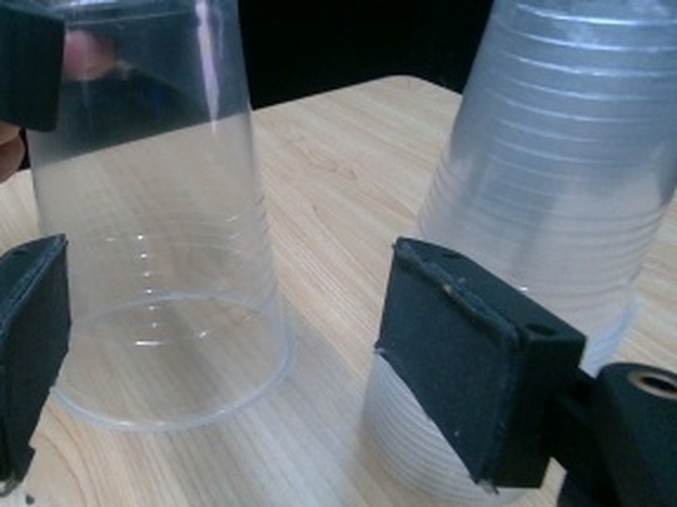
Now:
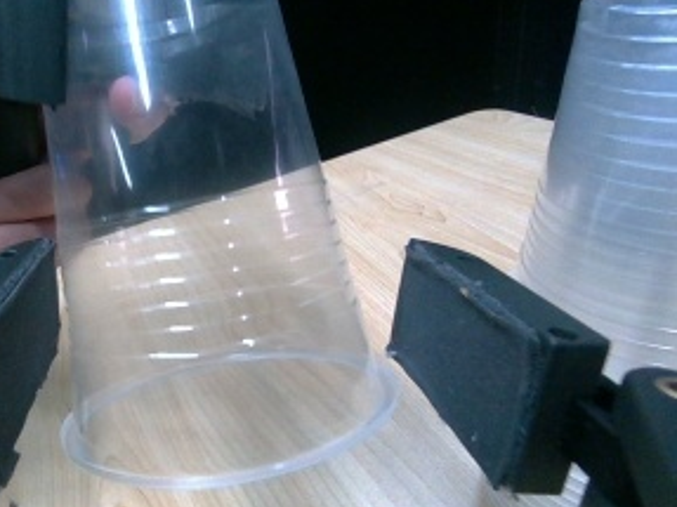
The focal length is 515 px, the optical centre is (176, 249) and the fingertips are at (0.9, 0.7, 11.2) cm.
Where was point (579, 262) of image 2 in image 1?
[462, 227]
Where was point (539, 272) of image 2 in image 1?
[430, 233]
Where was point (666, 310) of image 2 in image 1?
[524, 272]
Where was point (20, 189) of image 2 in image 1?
out of view
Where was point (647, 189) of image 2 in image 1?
[525, 171]
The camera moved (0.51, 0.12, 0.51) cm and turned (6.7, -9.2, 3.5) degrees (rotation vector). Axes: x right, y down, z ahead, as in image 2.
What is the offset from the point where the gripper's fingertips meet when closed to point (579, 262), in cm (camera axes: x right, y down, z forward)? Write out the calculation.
Same point in image 1: (462, 227)
Lens distortion: small
Without the rotation = (462, 227) rotated by (-6.7, 9.2, -3.5) degrees = (582, 266)
Parallax in y = 266 - 262 = 4 px, too small to triangulate
Estimated depth ≈ 13.0 cm
Right of the camera = (x - centre x) * depth / focal length = (579 - 176) * 13.0 / 515 = 10.2 cm
Down from the camera = (y - centre y) * depth / focal length = (262 - 249) * 13.0 / 515 = 0.3 cm
Offset = (right, down, depth) - fingertips = (10.2, 0.3, 13.0) - (0.9, 0.7, 11.2) = (9.3, -0.4, 1.8) cm
Would closing now pinch that exact spot? no
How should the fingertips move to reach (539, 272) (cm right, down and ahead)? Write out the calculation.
Same point in image 1: (430, 233)
Lens distortion: small
Without the rotation = (430, 233) rotated by (-6.7, 9.2, -3.5) degrees = (543, 275)
Parallax in x = 543 - 539 = 4 px, too small to triangulate
Estimated depth ≈ 14.4 cm
Right of the camera ≈ 10.3 cm
Down from the camera ≈ 0.7 cm
Offset = (right, down, depth) - fingertips = (10.3, 0.7, 14.4) - (0.9, 0.7, 11.2) = (9.4, 0.0, 3.2) cm
Would closing now pinch that exact spot? no
